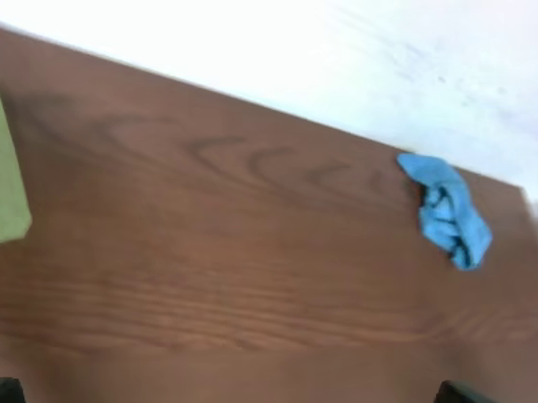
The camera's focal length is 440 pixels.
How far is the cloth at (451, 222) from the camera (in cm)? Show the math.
Actual size ≈ 22.2 cm
Opposite edges: (415, 154), (475, 267)
Apparent size = sqrt((475 - 415)^2 + (267 - 154)^2) = 128 px
Distance = focal length * actual size / apparent size = 440 * 22.2 / 128 = 76.3 cm
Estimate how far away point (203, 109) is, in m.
0.584
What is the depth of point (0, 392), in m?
0.087
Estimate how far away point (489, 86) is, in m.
0.715
